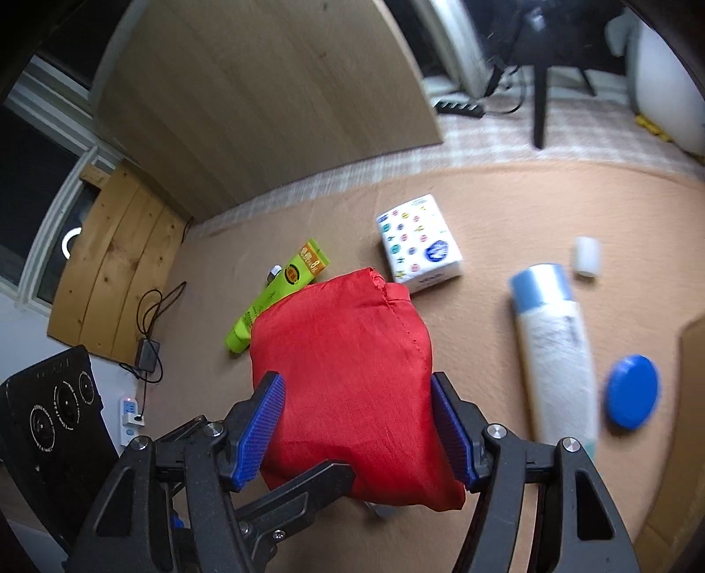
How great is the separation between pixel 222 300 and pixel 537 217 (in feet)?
1.345

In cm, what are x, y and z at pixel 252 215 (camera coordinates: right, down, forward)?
(-17.2, -15.3, 42.3)

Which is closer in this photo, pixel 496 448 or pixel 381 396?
pixel 496 448

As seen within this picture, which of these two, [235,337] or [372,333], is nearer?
[372,333]

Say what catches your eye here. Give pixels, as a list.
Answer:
- pale blue band (542, 288)

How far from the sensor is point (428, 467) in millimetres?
90

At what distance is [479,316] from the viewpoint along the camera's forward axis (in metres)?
0.191

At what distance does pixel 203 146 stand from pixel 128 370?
0.524 metres

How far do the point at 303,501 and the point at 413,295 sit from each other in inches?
7.13

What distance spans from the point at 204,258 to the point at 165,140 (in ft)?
0.828

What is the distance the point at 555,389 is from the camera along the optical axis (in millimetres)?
125

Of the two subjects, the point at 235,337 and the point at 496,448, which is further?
the point at 235,337

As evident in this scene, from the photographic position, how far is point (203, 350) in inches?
14.30

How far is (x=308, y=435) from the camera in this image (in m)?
0.105

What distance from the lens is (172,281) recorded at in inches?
20.98

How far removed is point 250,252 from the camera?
1.247 ft

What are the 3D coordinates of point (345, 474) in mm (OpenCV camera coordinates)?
(-3, 67, 93)

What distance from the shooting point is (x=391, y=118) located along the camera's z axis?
259 millimetres
